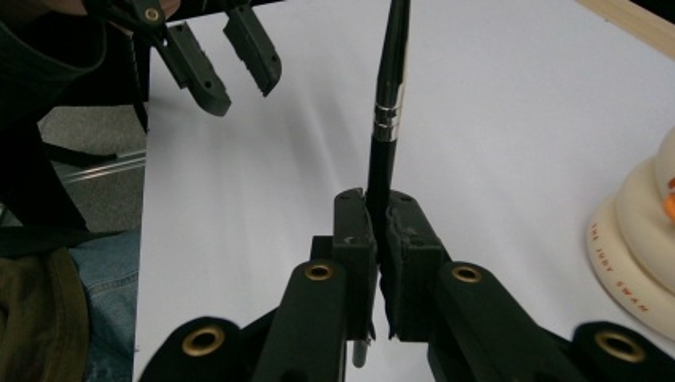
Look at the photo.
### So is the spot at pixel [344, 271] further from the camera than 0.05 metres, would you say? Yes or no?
Yes.

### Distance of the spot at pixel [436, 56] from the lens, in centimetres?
About 36.4 centimetres.

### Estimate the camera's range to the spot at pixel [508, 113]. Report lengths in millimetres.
About 304 millimetres.

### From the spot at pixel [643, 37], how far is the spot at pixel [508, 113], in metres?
About 0.245 metres.

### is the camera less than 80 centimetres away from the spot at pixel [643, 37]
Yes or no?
Yes.

